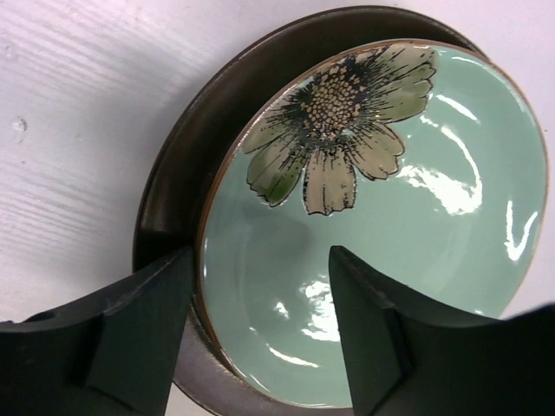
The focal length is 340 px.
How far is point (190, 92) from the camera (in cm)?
14.9
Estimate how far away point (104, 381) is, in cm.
7.3
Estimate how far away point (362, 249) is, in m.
0.172
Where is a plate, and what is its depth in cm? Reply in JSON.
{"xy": [400, 153], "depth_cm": 16.0}
